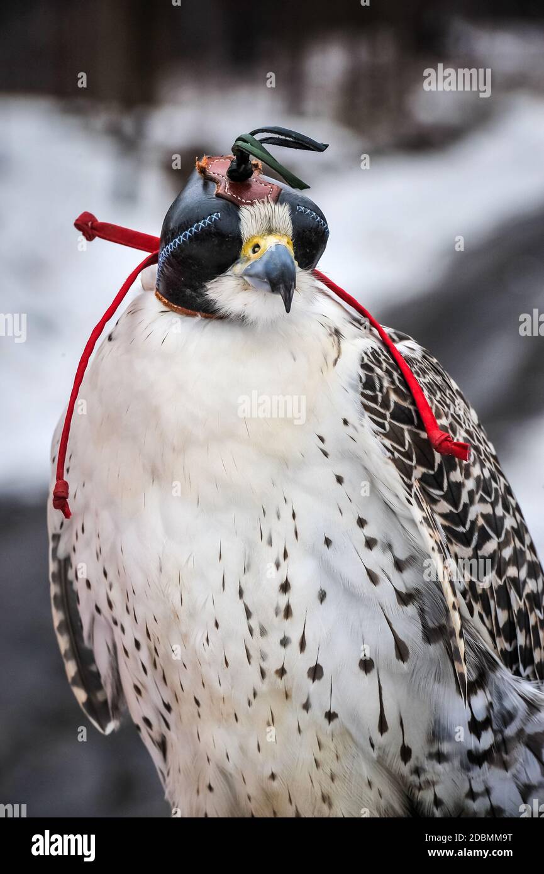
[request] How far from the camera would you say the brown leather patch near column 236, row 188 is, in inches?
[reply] 18.6
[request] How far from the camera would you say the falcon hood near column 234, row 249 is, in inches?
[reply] 18.5
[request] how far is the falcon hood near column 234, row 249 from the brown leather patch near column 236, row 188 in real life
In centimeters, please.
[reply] 2.3
